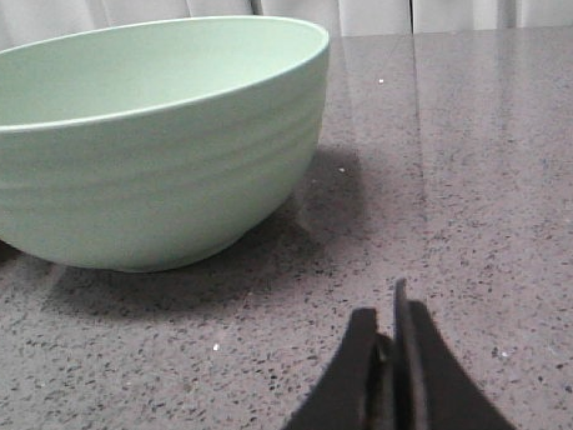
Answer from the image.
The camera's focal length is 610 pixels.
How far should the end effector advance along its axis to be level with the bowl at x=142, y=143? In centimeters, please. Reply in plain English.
The approach-axis offset between the TCP and the bowl at x=142, y=143 is 11.8 cm.
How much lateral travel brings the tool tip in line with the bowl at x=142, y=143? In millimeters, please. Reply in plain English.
The left/right gap between the gripper fingers and the bowl at x=142, y=143 measures 90 mm to the left.
